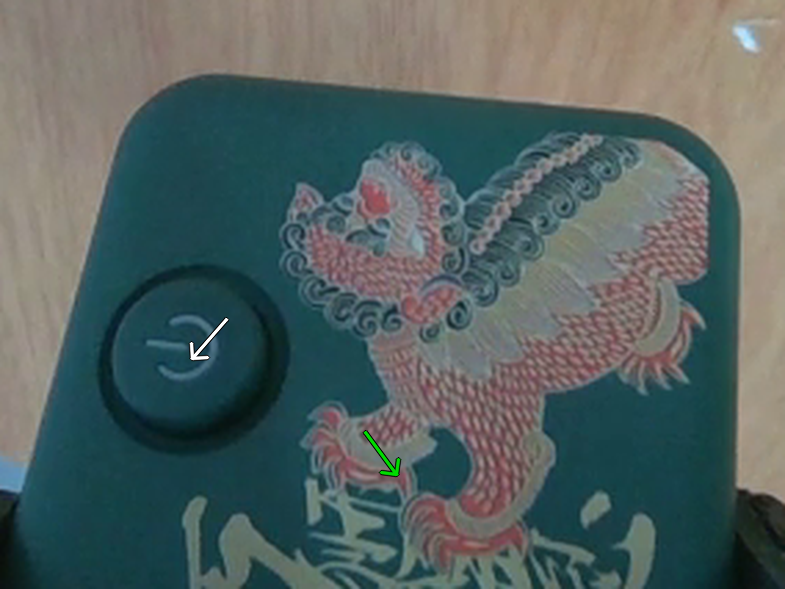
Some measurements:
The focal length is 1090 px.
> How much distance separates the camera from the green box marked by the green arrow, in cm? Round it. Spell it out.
Eight centimetres
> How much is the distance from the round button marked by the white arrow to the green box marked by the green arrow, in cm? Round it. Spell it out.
Two centimetres
